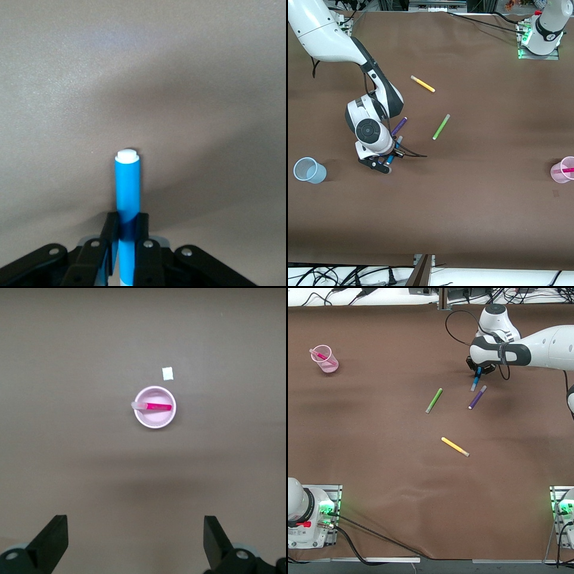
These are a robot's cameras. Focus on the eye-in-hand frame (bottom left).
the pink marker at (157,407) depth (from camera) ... 21 inches
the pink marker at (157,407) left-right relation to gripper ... right
